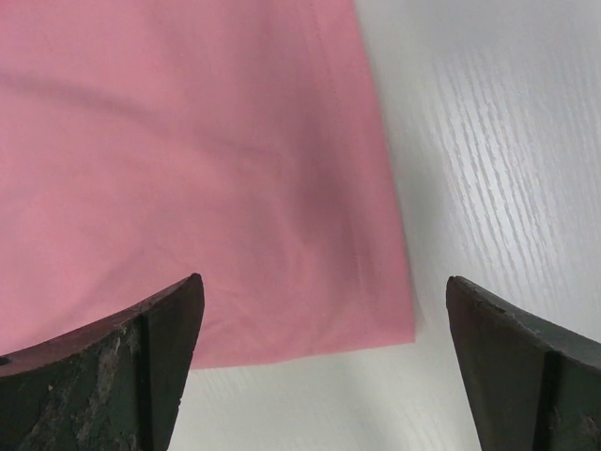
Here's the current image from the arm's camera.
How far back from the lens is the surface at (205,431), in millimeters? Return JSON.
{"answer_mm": 232}

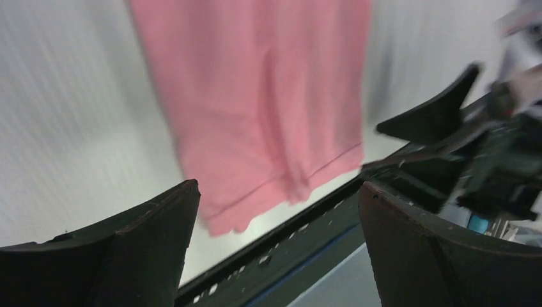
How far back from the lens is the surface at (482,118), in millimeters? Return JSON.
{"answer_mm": 199}

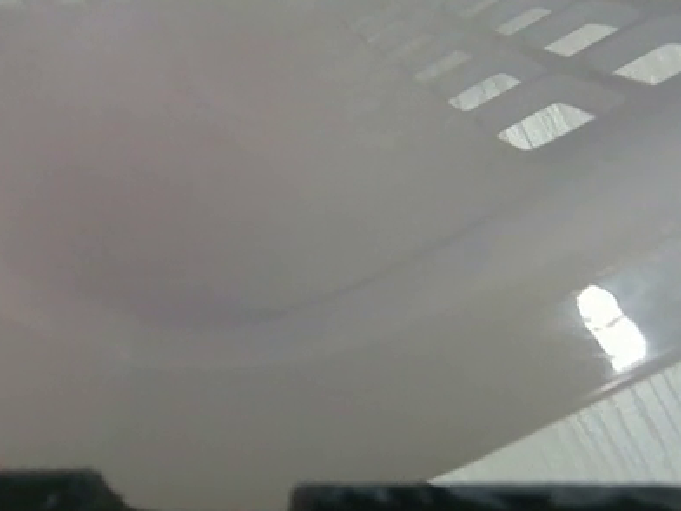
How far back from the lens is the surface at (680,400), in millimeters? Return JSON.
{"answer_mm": 168}

